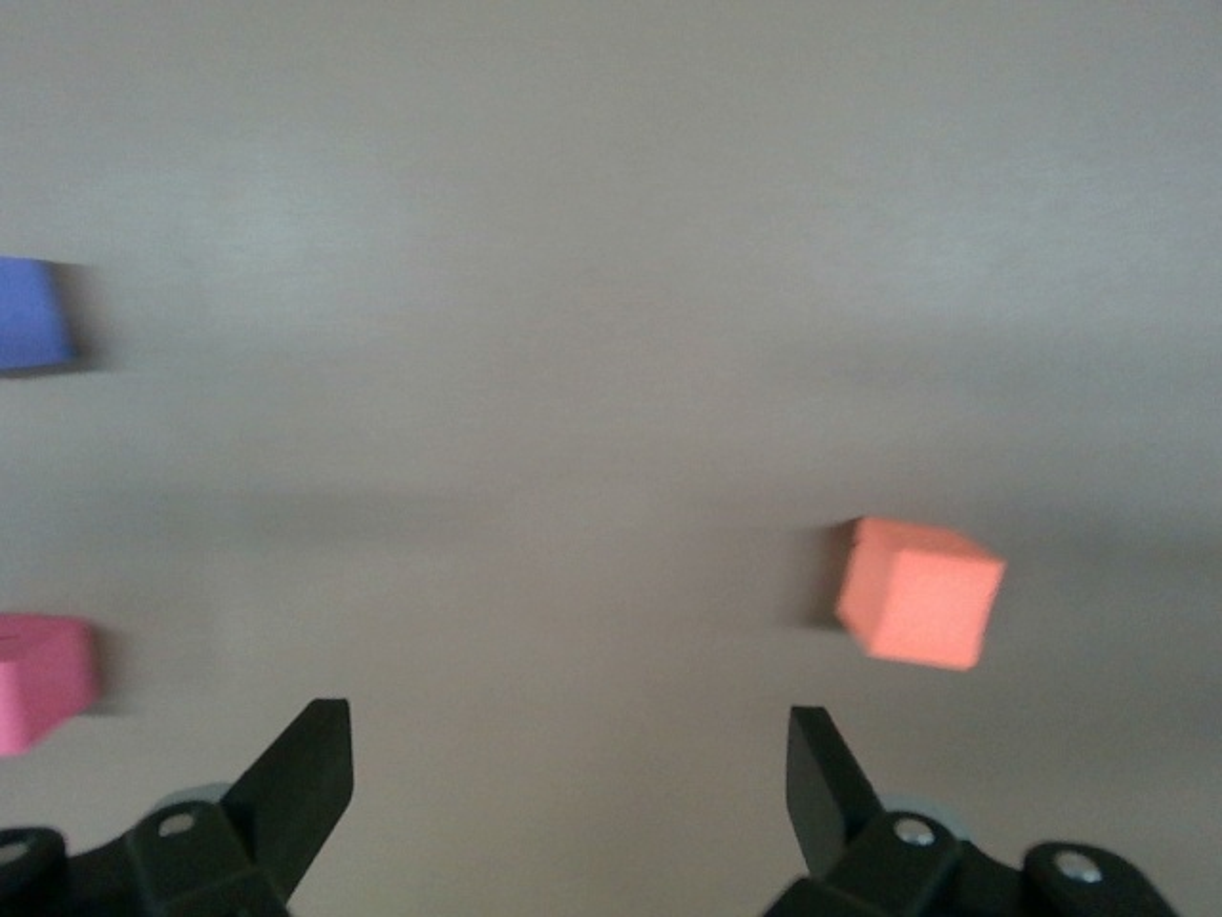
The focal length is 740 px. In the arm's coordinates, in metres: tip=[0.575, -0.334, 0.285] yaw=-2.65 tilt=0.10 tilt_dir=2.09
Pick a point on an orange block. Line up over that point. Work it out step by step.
Orange block: at (917, 595)
Where the gripper would land: (598, 480)
Offset right in the picture ~ 0.172 m
Offset up in the picture ~ -0.055 m
Picture right, in the arm's axes = (cos(yaw), sin(yaw)) = (cos(-2.65), sin(-2.65)) = (-0.882, -0.472)
Picture up, in the arm's axes = (-sin(yaw), cos(yaw)) = (0.472, -0.882)
Move = offset right * picture right + offset up * picture up = 0.172 * (-0.882, -0.472) + (-0.055) * (0.472, -0.882) = (-0.178, -0.033) m
Goal = tip + move = (0.575, -0.334) + (-0.178, -0.033) = (0.397, -0.367) m
Length of the move = sqrt((-0.178)**2 + (-0.033)**2) = 0.181 m
Lined up to begin with (within 0.02 m)? 0.181 >= 0.02, so no
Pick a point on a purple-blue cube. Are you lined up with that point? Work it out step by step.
Purple-blue cube: at (33, 316)
Where the gripper would land: (598, 480)
Offset right in the picture ~ -0.316 m
Offset up in the picture ~ 0.105 m
Picture right, in the arm's axes = (cos(yaw), sin(yaw)) = (cos(-2.65), sin(-2.65)) = (-0.882, -0.472)
Picture up, in the arm's axes = (-sin(yaw), cos(yaw)) = (0.472, -0.882)
Move = offset right * picture right + offset up * picture up = -0.316 * (-0.882, -0.472) + 0.105 * (0.472, -0.882) = (0.328, 0.057) m
Goal = tip + move = (0.575, -0.334) + (0.328, 0.057) = (0.903, -0.277) m
Length of the move = sqrt(0.328**2 + 0.057**2) = 0.333 m
Lined up (within 0.02 m)? 0.333 >= 0.02, so no
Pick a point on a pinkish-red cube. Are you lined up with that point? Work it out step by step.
Pinkish-red cube: at (39, 681)
Where the gripper would land: (598, 480)
Offset right in the picture ~ -0.333 m
Offset up in the picture ~ -0.107 m
Picture right, in the arm's axes = (cos(yaw), sin(yaw)) = (cos(-2.65), sin(-2.65)) = (-0.882, -0.472)
Picture up, in the arm's axes = (-sin(yaw), cos(yaw)) = (0.472, -0.882)
Move = offset right * picture right + offset up * picture up = -0.333 * (-0.882, -0.472) + (-0.107) * (0.472, -0.882) = (0.243, 0.252) m
Goal = tip + move = (0.575, -0.334) + (0.243, 0.252) = (0.818, -0.082) m
Length of the move = sqrt(0.243**2 + 0.252**2) = 0.350 m
Lined up (within 0.02 m)? 0.350 >= 0.02, so no
